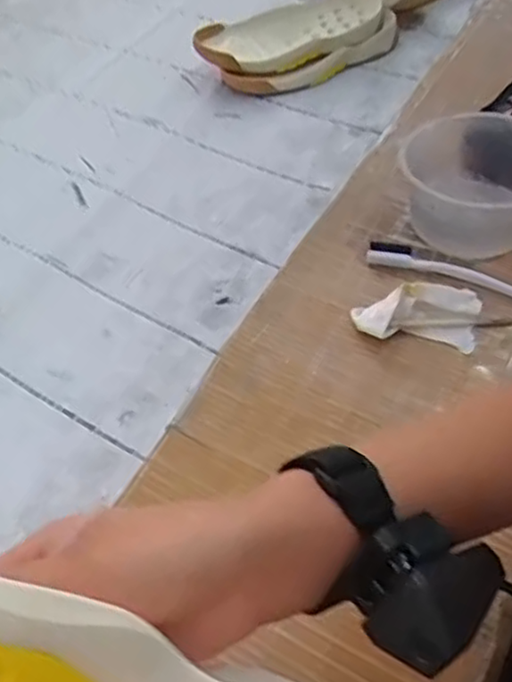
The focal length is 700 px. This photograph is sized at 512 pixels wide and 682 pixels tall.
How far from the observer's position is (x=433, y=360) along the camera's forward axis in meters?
0.572

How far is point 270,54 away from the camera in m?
0.927

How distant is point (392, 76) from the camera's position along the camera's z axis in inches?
36.64

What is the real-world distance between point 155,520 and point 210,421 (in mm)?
292

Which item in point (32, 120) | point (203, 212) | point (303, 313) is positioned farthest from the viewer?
point (32, 120)

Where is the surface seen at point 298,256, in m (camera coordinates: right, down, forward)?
(0.039, -0.078, 0.651)

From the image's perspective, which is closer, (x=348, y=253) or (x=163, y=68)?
(x=348, y=253)

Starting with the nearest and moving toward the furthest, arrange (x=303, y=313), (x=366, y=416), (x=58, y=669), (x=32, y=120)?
(x=58, y=669) → (x=366, y=416) → (x=303, y=313) → (x=32, y=120)

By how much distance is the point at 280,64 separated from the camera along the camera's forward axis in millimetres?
928

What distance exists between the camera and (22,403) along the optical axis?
0.605 metres

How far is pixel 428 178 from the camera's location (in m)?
0.707

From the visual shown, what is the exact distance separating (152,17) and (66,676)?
1.105 meters

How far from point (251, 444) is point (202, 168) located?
0.407 meters

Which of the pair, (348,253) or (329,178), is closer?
(348,253)

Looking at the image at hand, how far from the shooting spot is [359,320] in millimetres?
585

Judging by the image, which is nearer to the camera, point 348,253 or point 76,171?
point 348,253

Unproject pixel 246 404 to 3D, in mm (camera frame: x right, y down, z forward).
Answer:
(-8, 50, 552)

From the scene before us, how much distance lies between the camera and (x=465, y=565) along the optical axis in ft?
0.917

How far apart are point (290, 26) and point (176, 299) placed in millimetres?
511

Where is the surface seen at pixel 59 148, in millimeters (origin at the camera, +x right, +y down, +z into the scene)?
(-242, -237, 856)

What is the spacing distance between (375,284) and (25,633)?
19.95 inches

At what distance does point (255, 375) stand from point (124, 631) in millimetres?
386

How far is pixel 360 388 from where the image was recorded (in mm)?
558
